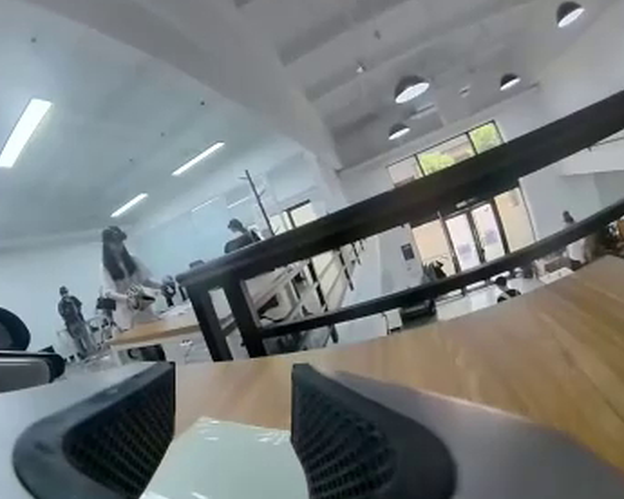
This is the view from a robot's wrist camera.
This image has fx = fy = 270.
Point (x=313, y=15) — depth?
Answer: About 3.26 m.
Need the farther of point (x=308, y=75) and point (x=306, y=183) from the camera.
Answer: Point (x=306, y=183).
Check which of point (x=467, y=355) and point (x=335, y=351) is farther from the camera.
Answer: Point (x=335, y=351).
